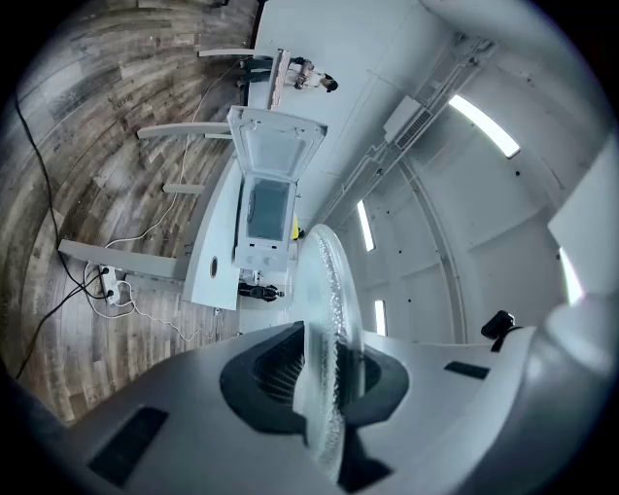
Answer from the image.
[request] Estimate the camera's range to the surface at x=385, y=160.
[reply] 290.2 centimeters
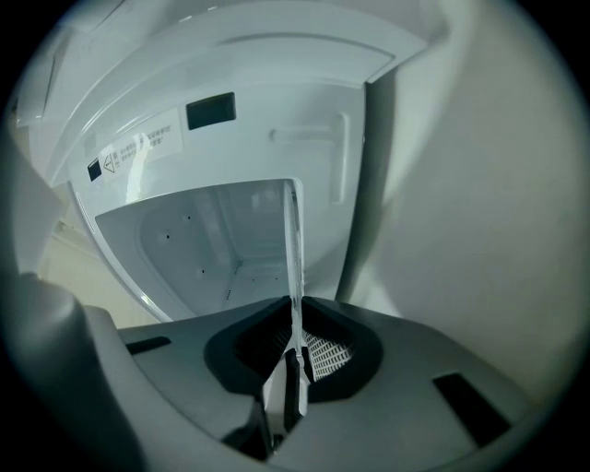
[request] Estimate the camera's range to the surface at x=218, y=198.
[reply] 31.0 centimeters
